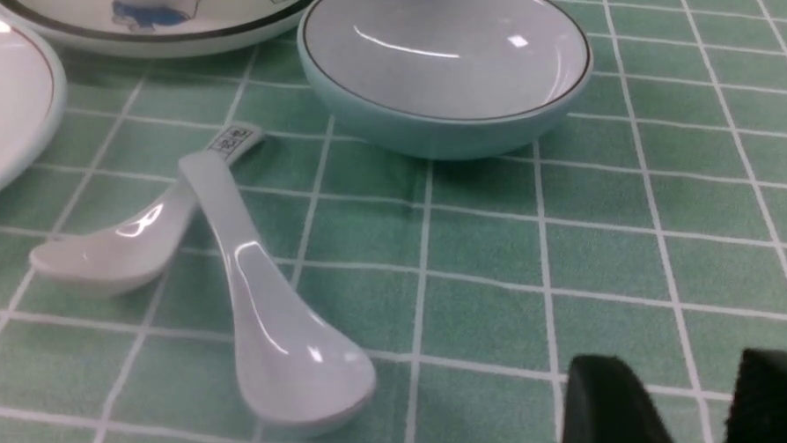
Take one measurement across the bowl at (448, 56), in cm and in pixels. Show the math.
Actual span: about 12.2 cm
Opposite edges: (302, 65), (592, 65)
Span in the image = 592 - 302 = 290 px
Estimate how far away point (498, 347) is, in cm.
28.2
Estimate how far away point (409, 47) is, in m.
0.426
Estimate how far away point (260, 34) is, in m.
0.392
